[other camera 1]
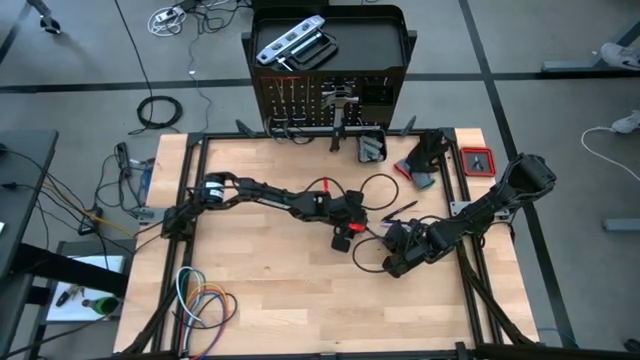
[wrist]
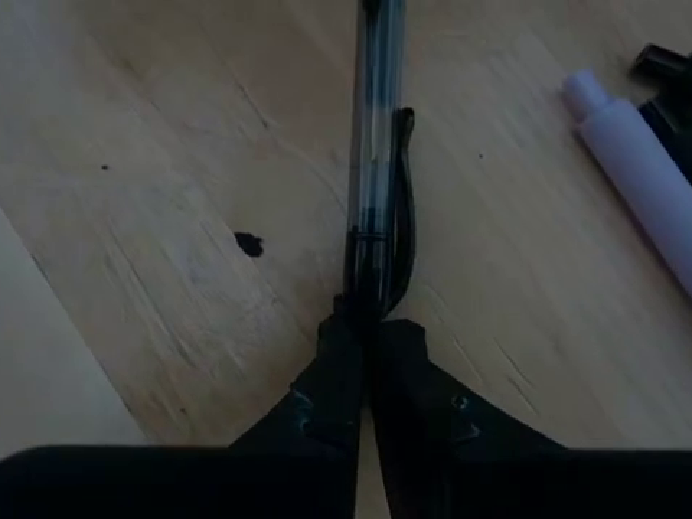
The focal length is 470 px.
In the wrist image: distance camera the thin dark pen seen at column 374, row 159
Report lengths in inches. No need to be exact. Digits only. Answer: 4
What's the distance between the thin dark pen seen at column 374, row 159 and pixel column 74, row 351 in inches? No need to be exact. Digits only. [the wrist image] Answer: 3
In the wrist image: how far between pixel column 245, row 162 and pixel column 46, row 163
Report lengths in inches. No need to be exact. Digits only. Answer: 2
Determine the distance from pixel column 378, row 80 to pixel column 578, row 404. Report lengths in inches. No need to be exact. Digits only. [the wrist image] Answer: 3
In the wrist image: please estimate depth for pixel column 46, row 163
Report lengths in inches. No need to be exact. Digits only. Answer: 4
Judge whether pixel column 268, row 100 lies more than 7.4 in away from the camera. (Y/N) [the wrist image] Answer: N
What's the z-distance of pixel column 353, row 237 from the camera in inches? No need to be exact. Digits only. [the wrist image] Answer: 4
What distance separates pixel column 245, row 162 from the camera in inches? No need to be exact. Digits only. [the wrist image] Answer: 4
